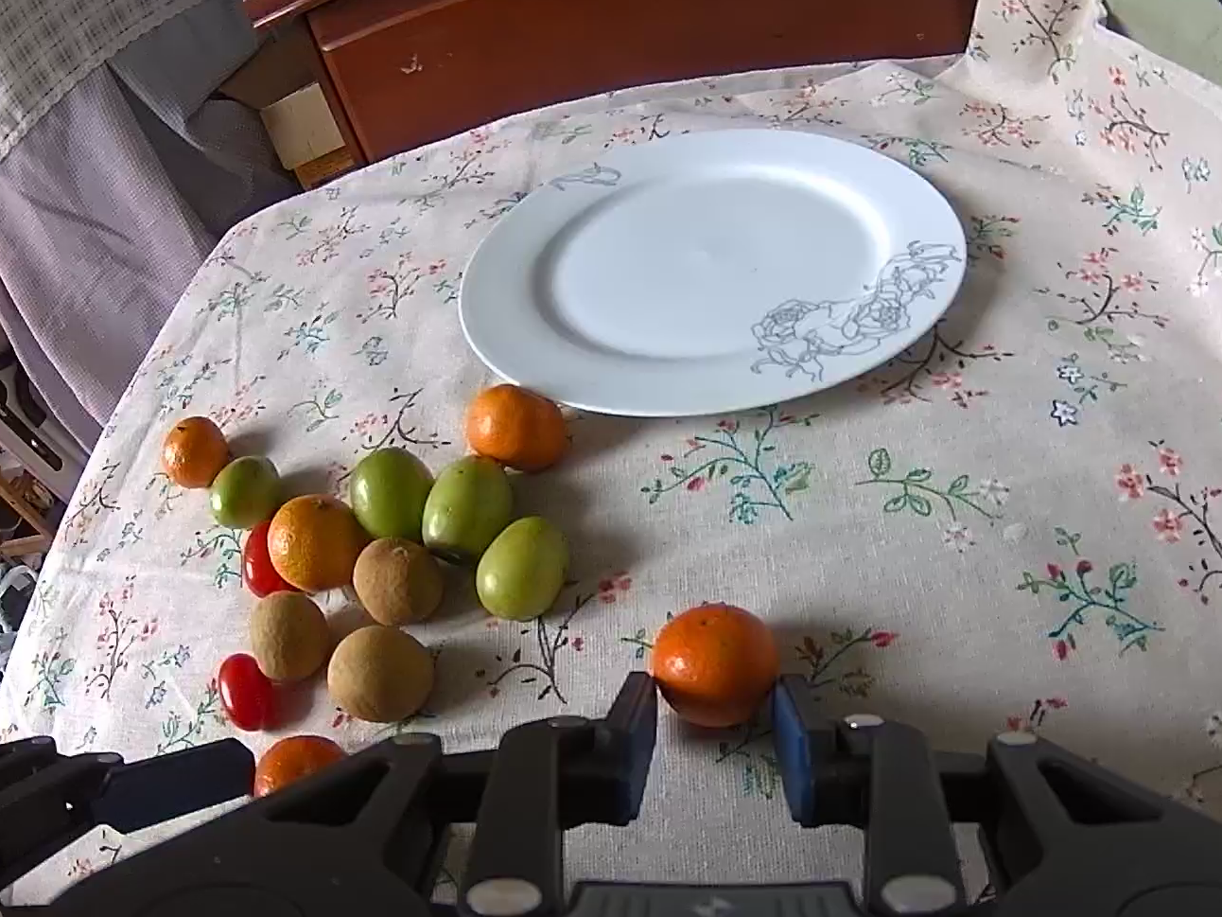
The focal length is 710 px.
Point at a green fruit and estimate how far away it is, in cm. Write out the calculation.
Location: (522, 573)
Endpoints: (490, 613), (557, 529)
Apparent span = √((557 − 490)² + (613 − 529)²) = 107 px
Actual span ≈ 3.0 cm
Distance from the camera = focal length × actual span / apparent span = 710 × 3.0 / 107 = 19.9 cm
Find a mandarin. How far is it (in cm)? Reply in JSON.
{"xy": [711, 655], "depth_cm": 14.6}
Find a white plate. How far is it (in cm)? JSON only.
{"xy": [707, 270], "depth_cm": 26.9}
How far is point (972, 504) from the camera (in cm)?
19.6
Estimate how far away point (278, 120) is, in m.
0.467
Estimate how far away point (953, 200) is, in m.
0.287
